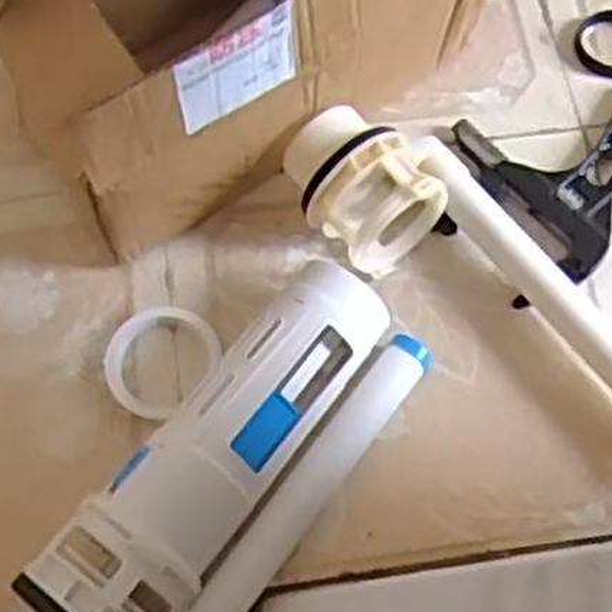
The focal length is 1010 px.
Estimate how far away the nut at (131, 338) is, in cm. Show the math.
Edges: (196, 313), (116, 403)
Physical size ≈ 7.6 cm
Size in pixels = √((196 − 116)² + (403 − 313)²) = 120 px
Depth = focal length × physical size / size in pixels = 1010 × 7.6 / 120 = 64.0 cm
